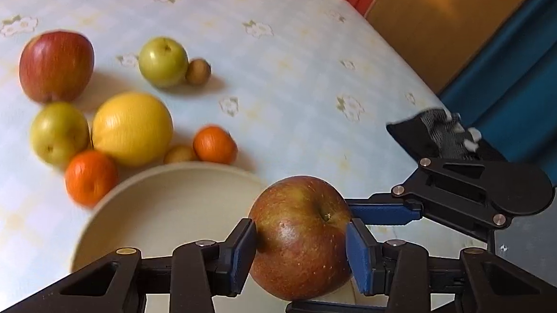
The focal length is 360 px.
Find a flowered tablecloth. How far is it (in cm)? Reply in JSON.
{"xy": [259, 67], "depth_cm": 41.4}
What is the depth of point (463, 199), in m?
0.19
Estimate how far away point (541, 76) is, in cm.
65.6
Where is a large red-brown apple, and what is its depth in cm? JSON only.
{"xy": [302, 238], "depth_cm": 15.2}
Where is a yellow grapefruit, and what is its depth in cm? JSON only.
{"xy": [132, 127], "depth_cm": 23.1}
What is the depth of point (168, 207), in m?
0.25
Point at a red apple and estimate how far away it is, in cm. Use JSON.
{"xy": [57, 65], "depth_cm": 22.5}
